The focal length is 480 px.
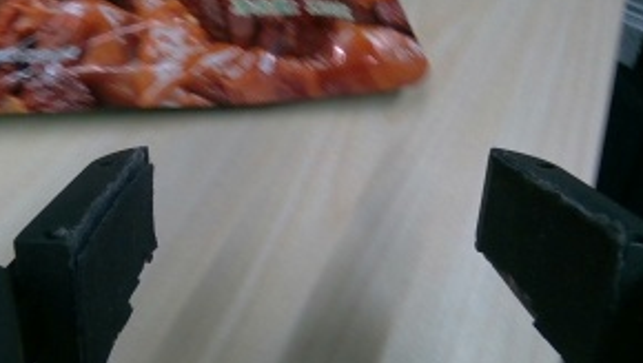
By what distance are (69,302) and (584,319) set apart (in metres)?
0.074

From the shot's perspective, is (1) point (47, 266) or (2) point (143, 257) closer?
(1) point (47, 266)

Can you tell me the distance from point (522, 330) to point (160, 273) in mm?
98

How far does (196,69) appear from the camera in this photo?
14.5 cm

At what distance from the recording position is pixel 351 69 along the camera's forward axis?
0.516ft

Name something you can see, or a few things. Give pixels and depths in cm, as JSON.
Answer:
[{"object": "pouch", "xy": [162, 16], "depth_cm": 14.9}]

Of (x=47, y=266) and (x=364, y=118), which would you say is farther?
(x=364, y=118)

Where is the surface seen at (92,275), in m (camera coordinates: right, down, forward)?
(-0.031, 0.013, 0.064)

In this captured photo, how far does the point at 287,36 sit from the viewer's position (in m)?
0.155

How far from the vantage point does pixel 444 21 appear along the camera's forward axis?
18.7cm

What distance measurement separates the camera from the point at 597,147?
173 millimetres

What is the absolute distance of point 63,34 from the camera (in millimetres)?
140

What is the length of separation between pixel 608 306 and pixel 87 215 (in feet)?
0.244

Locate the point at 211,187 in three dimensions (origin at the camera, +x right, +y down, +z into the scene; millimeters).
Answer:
(-32, 2, 139)

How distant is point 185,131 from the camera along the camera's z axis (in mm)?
145

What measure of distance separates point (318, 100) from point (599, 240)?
0.331 ft

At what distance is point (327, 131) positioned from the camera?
155 millimetres
